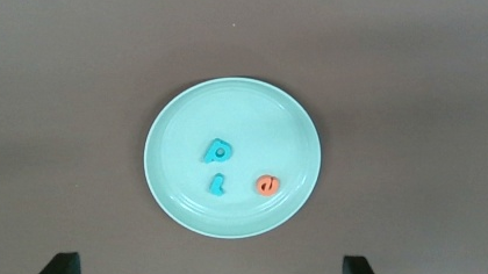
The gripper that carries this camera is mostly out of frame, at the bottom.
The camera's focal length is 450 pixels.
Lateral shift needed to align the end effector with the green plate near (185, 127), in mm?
Left by 54 mm
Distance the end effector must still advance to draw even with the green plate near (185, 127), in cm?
Roughly 34.5 cm
